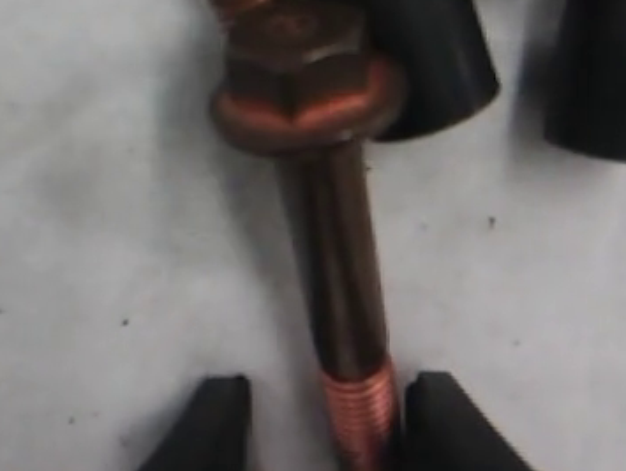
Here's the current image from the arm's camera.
Pixel x=443, y=44 is at a depth of 9 centimetres.
The vector from pixel x=475, y=328 to pixel x=526, y=369 has a length of 1 centimetre.
The distance from the camera to pixel x=447, y=380 is 11 centimetres.
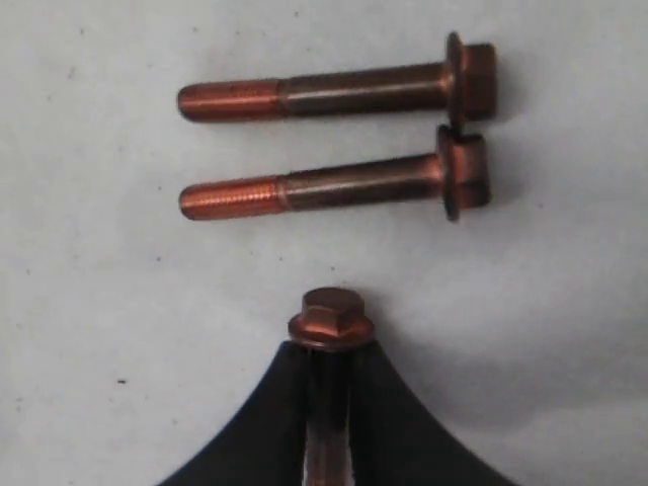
Pixel x=601, y=405 is at a depth of 11 centimetres.
The vector from pixel x=449, y=344 to pixel x=601, y=405 has a length of 4 centimetres.
The distance from the camera to pixel x=586, y=165 is 11 centimetres.
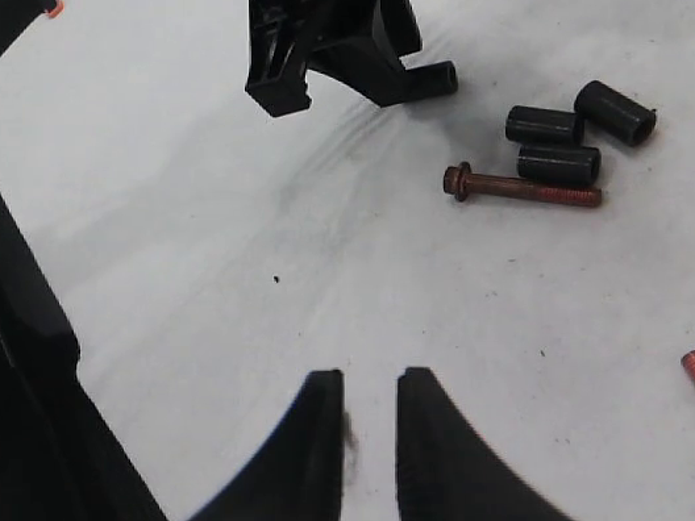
Pixel x=315, y=436 is at a depth of 10 centimetres.
The vector from pixel x=315, y=436 to pixel x=252, y=451 has a length of 23 centimetres.
The distance from the camera to pixel x=180, y=112 is 46 centimetres.
